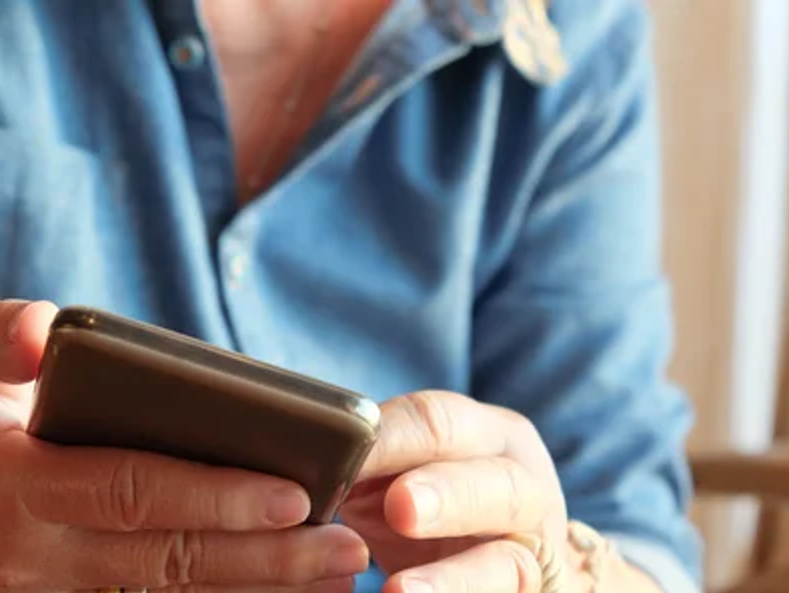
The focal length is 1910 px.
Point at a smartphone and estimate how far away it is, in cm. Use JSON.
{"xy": [197, 403], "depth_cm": 44.0}
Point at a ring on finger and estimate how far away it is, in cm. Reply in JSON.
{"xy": [545, 571], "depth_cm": 52.9}
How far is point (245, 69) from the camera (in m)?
0.645
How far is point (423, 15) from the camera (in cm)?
63.4
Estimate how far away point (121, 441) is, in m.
0.462
